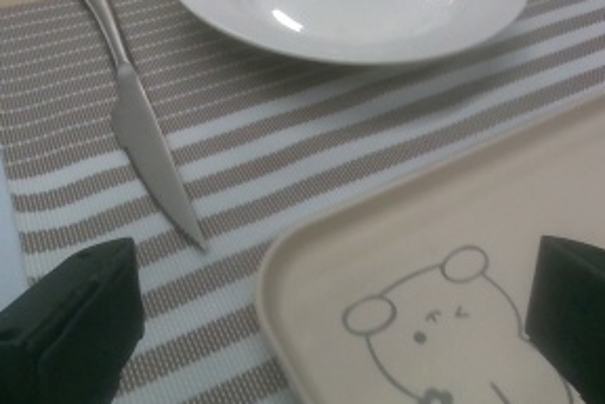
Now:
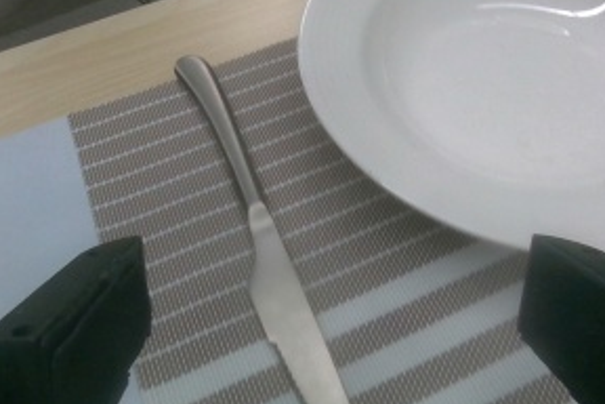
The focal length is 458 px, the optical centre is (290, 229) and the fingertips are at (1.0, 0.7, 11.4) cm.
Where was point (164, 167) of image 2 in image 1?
[52, 47]
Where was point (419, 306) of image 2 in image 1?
[248, 128]
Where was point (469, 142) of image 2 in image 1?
[305, 29]
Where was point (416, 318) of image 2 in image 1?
[246, 135]
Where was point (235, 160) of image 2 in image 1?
[113, 40]
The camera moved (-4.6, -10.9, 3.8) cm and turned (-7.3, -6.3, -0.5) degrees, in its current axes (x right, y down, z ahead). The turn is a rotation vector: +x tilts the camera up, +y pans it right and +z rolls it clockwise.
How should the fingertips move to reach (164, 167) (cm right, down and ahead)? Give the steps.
Match in image 1: (52, 47)
Lens distortion: small
With the camera's turn undone = (52, 47) rotated by (7.3, 6.3, 0.5) degrees = (103, -15)
Parallax in y = -15 - 167 = -182 px
Pixels from centre = -15 - 229 = -244 px
Depth = (focal length * move down - pixels from centre * move ahead) / parallax = (458 * (-10.9) - (-244) * 3.8) / (-182) = (-4992.2 - (-927.2)) / (-182) = -4065 / (-182) = 22.3 cm
Right of the camera = (x - centre x) * depth / focal length = (164 - 290) * 22.3 / 458 = -6.1 cm
Down from the camera = (y - centre y) * depth / focal length = (167 - 229) * 22.3 / 458 = -3.0 cm
Offset = (right, down, depth) - fingertips = (-6.1, -3.0, 22.3) - (1.0, 0.7, 11.4) = (-7.1, -3.7, 10.9) cm
If I closed now, would that point be between the fingertips? no
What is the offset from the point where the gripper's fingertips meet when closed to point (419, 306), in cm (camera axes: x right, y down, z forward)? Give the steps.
Match in image 1: (248, 128)
Lens distortion: small
With the camera's turn undone = (248, 128) rotated by (7.3, 6.3, 0.5) degrees = (299, 65)
Parallax in y = 65 - 306 = -241 px
Pixels from centre = 65 - 229 = -164 px
Depth = (focal length * move down - pixels from centre * move ahead) / parallax = (458 * (-10.9) - (-164) * 3.8) / (-241) = (-4992.2 - (-623.2)) / (-241) = -4369 / (-241) = 18.1 cm
Right of the camera = (x - centre x) * depth / focal length = (419 - 290) * 18.1 / 458 = 5.1 cm
Down from the camera = (y - centre y) * depth / focal length = (306 - 229) * 18.1 / 458 = 3.0 cm
Offset = (right, down, depth) - fingertips = (5.1, 3.0, 18.1) - (1.0, 0.7, 11.4) = (4.1, 2.3, 6.7) cm
If I closed now, would that point be between the fingertips? no
